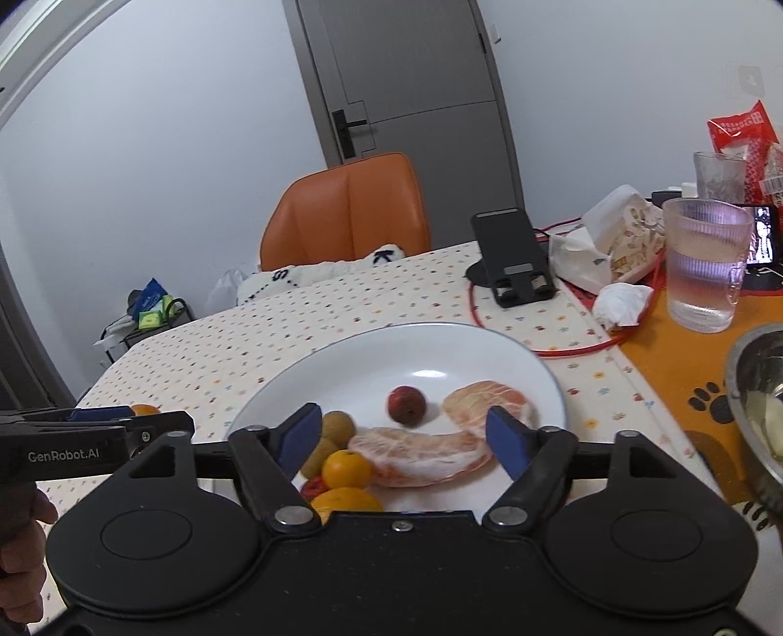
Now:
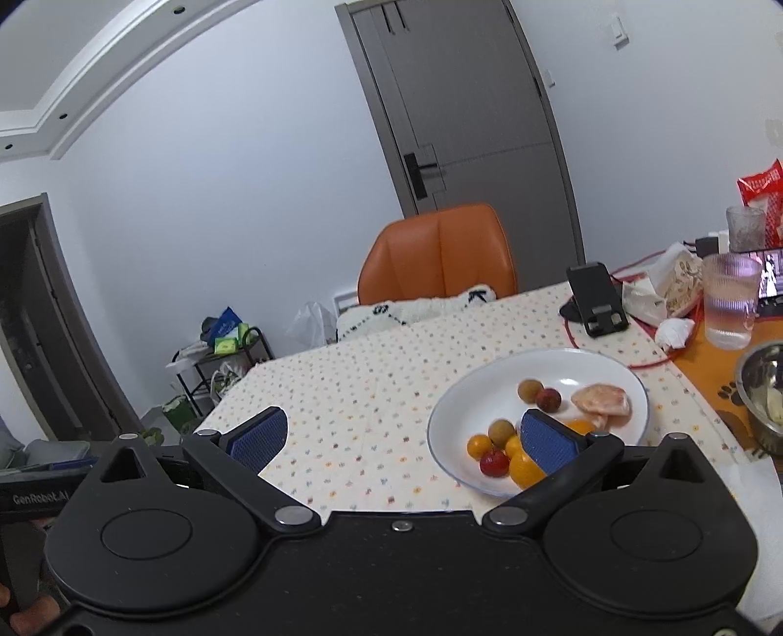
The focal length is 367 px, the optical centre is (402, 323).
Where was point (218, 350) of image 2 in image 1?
[142, 325]
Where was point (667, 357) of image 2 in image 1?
[610, 340]
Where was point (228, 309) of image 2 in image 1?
[153, 281]
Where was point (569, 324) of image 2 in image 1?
[475, 289]
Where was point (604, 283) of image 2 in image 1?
[523, 235]
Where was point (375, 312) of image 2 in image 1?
[274, 278]
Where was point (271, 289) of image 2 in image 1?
[194, 257]
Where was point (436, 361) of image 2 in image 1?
[297, 337]
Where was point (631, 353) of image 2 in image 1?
[556, 332]
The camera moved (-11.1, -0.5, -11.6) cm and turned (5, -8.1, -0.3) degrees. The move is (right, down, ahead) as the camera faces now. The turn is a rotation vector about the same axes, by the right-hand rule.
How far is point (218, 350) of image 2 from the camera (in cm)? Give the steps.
Match in image 1: (142, 325)
Lens distortion: too large to triangulate
Depth by eye ≈ 189.3 cm
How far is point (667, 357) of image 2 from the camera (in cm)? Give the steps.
Match in image 1: (610, 340)
Lens distortion: too large to triangulate
Depth by eye ≈ 34.4 cm
